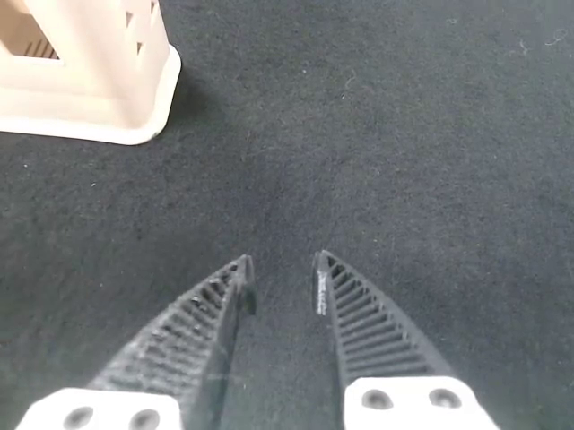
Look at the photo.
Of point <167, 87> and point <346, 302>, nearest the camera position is point <346, 302>.
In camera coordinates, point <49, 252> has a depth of 0.191m.
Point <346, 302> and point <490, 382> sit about 0.112m from each other.
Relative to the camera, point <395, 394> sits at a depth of 0.077m.
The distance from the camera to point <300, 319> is 0.183m.
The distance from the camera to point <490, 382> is 0.176m.
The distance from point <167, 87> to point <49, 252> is 0.102m.
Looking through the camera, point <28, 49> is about 0.166m away.
